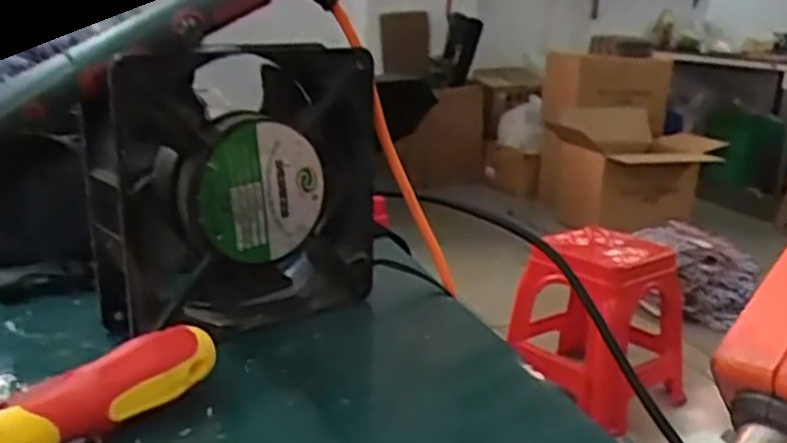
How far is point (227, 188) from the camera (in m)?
0.324
